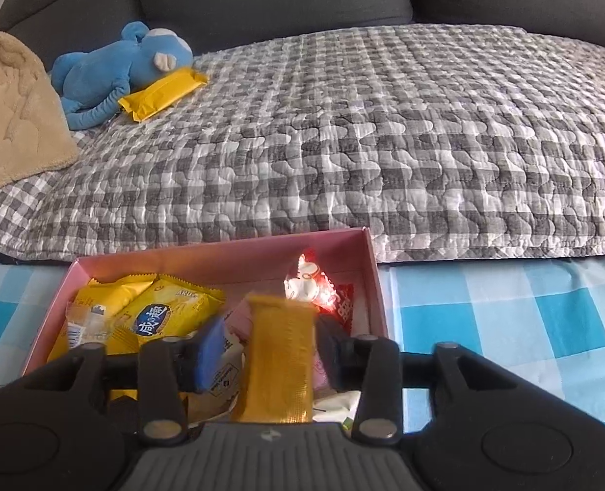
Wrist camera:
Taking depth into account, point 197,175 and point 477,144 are 25 cm apart.
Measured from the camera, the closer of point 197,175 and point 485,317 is point 485,317.
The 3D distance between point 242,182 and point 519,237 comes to 23 cm.
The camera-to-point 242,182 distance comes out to 31 cm.
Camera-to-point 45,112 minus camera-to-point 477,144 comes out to 20 cm.
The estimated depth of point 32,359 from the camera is 21 cm.
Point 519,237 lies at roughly 25 cm from the camera.
